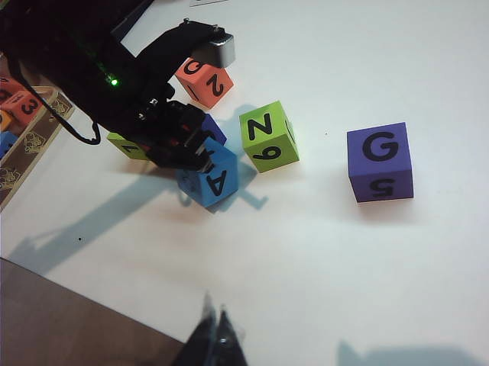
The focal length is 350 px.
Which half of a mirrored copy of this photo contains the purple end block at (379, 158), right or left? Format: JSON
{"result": "left"}
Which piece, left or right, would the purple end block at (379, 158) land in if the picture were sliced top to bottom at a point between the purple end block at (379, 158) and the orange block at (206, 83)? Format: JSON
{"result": "right"}
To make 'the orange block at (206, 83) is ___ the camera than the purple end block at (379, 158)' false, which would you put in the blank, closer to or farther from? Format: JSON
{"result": "closer to"}
